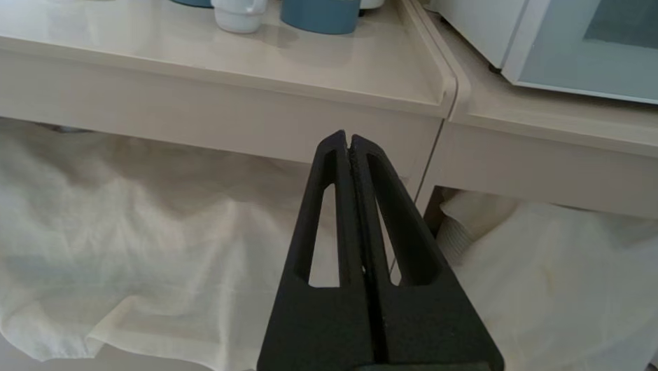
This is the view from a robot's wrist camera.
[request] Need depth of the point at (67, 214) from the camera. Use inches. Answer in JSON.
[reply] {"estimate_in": 30.0}
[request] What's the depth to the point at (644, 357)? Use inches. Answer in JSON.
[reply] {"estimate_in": 34.1}
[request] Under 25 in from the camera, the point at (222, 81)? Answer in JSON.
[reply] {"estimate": true}
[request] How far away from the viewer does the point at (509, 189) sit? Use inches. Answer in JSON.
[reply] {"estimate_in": 22.8}
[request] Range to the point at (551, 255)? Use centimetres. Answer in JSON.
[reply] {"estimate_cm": 77.8}
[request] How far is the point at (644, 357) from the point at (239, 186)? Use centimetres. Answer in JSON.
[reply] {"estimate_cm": 78.6}
